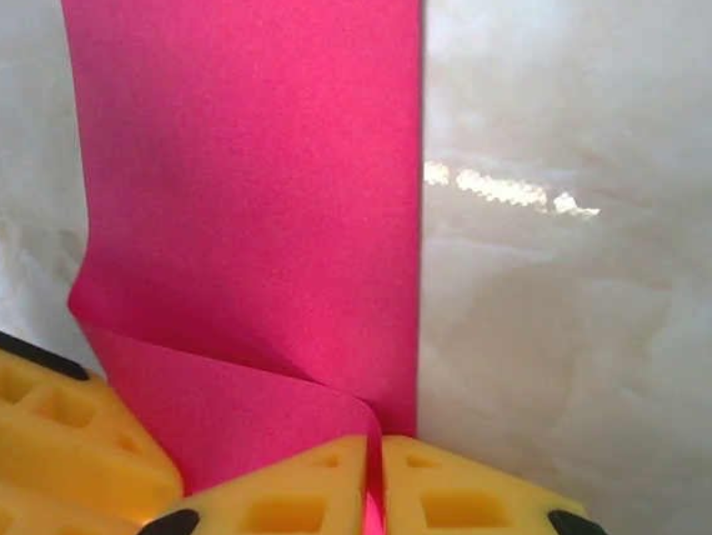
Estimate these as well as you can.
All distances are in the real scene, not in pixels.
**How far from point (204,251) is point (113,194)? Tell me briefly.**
About 1.3 inches.

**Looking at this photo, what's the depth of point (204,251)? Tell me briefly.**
Looks like 4.2 inches.

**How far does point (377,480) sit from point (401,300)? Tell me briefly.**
1.4 inches or so.

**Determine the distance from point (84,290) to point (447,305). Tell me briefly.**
4.0 inches or so.

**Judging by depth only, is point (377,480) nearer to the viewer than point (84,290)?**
yes

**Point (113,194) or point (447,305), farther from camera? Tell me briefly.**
Looks like point (113,194).

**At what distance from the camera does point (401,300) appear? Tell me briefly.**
It's roughly 3.4 inches from the lens.

